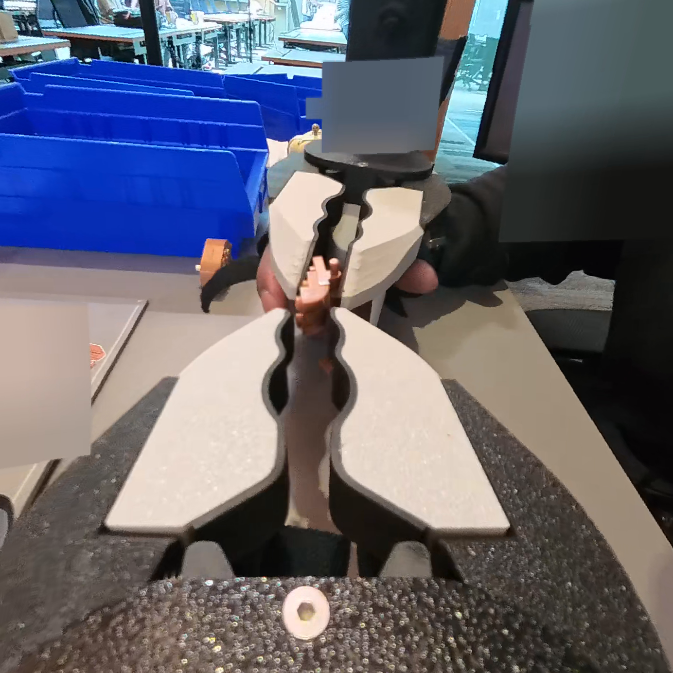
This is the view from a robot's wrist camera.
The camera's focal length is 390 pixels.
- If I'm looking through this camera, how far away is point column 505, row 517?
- I'd say 6.6 centimeters.
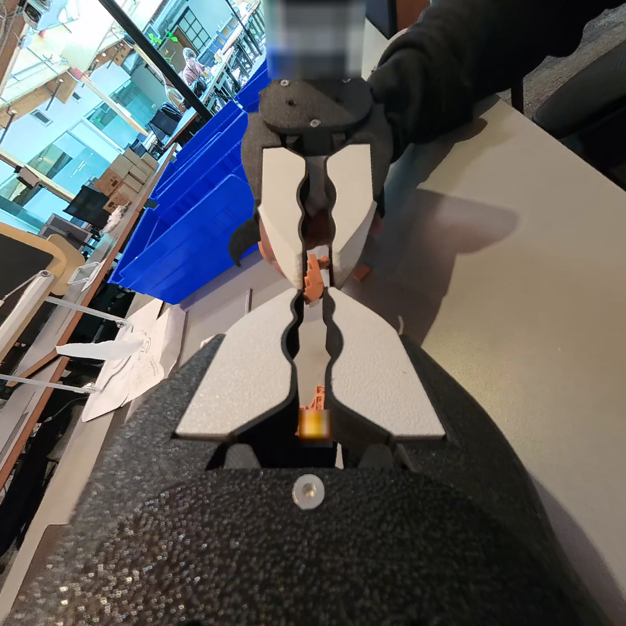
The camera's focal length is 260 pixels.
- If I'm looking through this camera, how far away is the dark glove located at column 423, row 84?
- I'd say 22.3 centimeters.
